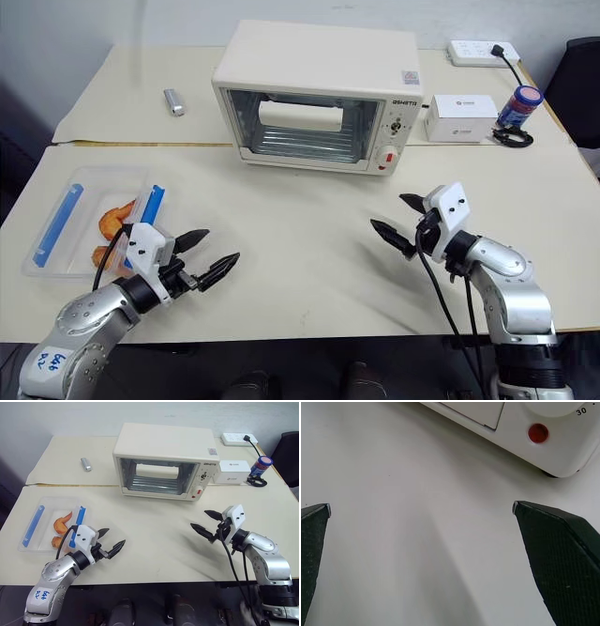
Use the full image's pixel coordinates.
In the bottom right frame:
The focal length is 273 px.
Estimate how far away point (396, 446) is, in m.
0.22
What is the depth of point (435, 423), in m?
0.24
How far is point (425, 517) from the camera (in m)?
0.17
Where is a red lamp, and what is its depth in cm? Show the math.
Location: (537, 433)
Edge pixels: (530, 426), (545, 440)
Size in pixels = sqrt((545 - 530)^2 + (440 - 426)^2) = 21 px
True size: about 1.2 cm
Depth = focal length * true size / size in pixels = 273 * 1.2 / 21 = 15.6 cm
